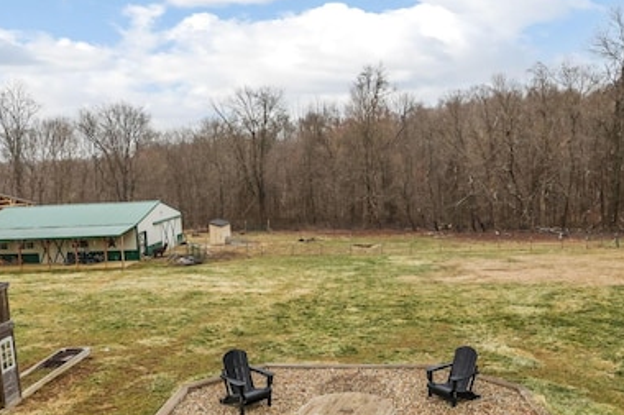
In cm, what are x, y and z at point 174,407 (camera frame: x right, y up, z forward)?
(-243, -358, 1035)

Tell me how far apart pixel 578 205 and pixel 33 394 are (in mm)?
39950

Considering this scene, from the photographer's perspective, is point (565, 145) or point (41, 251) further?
point (565, 145)

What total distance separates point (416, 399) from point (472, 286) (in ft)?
37.7

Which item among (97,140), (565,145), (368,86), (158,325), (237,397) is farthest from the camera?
(97,140)

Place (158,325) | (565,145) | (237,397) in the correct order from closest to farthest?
(237,397), (158,325), (565,145)

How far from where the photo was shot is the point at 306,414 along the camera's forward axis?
8533mm

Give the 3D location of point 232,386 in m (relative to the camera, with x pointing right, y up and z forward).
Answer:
(-1.39, -3.16, 10.11)

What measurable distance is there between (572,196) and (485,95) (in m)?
10.4

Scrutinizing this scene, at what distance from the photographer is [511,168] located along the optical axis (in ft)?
132

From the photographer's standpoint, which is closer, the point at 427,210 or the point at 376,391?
the point at 376,391

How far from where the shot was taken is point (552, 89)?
133 ft

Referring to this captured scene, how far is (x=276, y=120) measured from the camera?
53.0 m

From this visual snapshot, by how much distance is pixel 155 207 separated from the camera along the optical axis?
33452 mm

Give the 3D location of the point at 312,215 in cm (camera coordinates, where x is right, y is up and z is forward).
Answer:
(16, -70, 5104)

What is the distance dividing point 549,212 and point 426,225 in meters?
9.69

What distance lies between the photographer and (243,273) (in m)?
26.0

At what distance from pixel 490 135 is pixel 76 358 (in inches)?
1384

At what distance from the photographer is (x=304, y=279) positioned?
23516mm

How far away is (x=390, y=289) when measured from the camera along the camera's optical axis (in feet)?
68.2

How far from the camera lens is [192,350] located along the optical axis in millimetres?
14183

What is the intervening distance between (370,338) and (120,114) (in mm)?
49639
